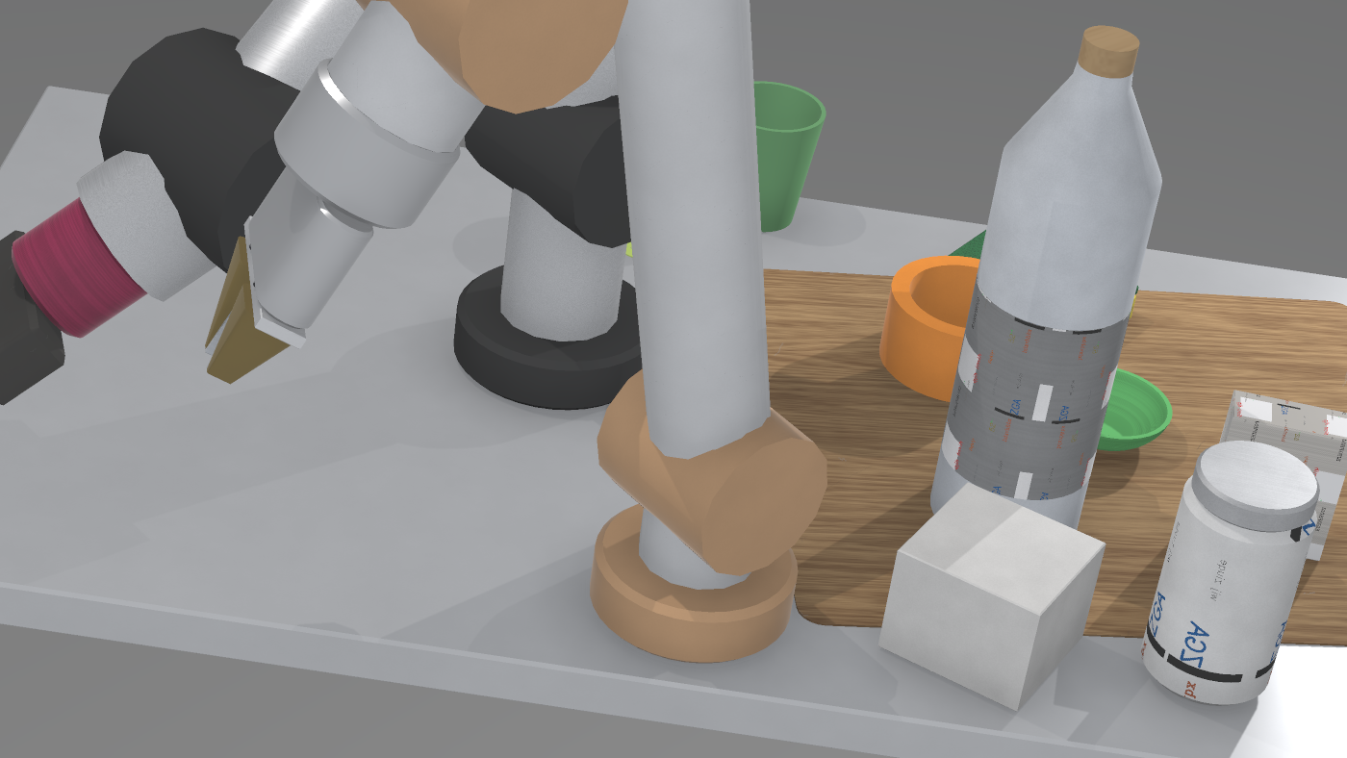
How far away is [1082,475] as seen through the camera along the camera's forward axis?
1.652m

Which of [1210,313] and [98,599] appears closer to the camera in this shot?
[98,599]

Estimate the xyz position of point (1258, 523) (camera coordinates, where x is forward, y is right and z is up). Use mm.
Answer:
(1500, 303, -75)

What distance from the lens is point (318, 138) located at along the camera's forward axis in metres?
1.209

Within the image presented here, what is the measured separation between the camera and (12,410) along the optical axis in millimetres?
1666

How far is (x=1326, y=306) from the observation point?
76.69 inches

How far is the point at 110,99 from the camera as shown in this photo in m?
1.393

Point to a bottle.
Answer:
(1054,290)

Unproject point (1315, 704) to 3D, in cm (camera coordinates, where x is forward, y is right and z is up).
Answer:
(158.4, 35.2, -17.9)

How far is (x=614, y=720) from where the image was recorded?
295.6 cm

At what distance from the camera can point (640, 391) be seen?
1.528 meters

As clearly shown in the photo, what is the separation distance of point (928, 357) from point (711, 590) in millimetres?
300

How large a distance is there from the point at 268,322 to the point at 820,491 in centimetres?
40.5

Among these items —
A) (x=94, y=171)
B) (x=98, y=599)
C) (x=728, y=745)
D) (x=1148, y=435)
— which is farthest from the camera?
(x=728, y=745)

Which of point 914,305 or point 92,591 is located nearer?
point 92,591

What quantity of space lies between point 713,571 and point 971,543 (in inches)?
5.52

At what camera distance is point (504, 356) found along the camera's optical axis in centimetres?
171.8

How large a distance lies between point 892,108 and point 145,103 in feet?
9.366
